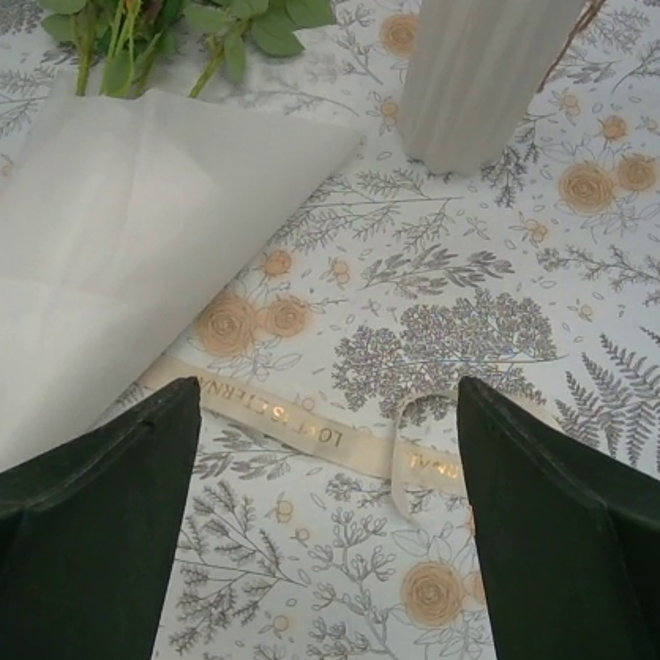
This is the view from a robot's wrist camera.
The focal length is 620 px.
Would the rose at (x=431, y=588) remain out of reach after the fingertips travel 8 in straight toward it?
yes
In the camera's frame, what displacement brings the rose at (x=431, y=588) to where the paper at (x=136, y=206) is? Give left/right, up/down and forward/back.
left by 7.2 in; up by 9.4 in; back by 0.5 in
